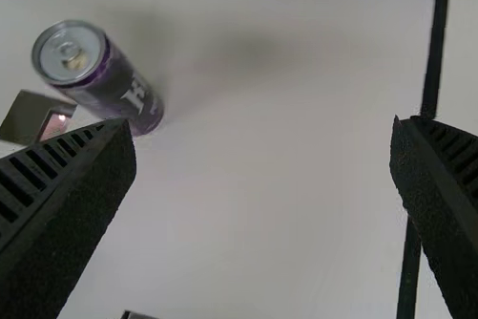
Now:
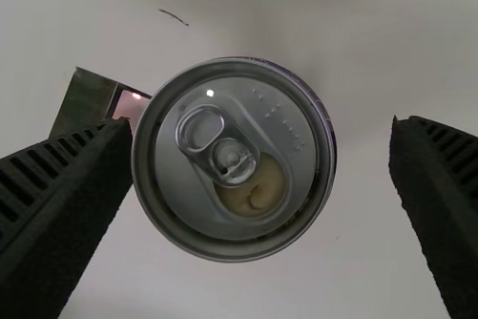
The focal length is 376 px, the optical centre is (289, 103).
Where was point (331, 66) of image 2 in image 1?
[174, 73]
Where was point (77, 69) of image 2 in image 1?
[21, 91]
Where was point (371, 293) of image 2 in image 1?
[203, 205]
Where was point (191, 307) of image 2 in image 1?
hidden
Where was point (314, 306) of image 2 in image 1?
[166, 218]
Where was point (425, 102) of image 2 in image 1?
[229, 87]
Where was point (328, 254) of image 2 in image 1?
[174, 183]
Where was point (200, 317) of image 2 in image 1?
hidden
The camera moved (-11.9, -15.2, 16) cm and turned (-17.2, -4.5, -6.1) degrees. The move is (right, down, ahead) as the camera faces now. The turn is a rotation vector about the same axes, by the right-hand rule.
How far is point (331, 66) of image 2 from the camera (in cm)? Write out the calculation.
In image 1: (174, 73)
Lens distortion: small
Without the rotation = (174, 73) rotated by (17.2, 4.5, 6.1) degrees = (208, -57)
Disparity in x = 208 - 331 = -123 px
Pixels from centre = 208 - 289 = -81 px
Depth = (focal length * move right - pixels from centre * move ahead) / disparity = (376 * (-11.9) - (-81) * 16) / (-123) = (-4474.4 - (-1296)) / (-123) = -3178.4 / (-123) = 25.8 cm
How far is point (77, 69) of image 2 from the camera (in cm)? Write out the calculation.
In image 1: (21, 91)
Lens distortion: small
Without the rotation = (21, 91) rotated by (17.2, 4.5, 6.1) degrees = (56, -51)
Disparity in y = -51 - 69 = -120 px
Pixels from centre = -51 - 103 = -154 px
Depth = (focal length * move down - pixels from centre * move ahead) / disparity = (376 * (-15.2) - (-154) * 16) / (-120) = (-5715.2 - (-2464)) / (-120) = -3251.2 / (-120) = 27.1 cm
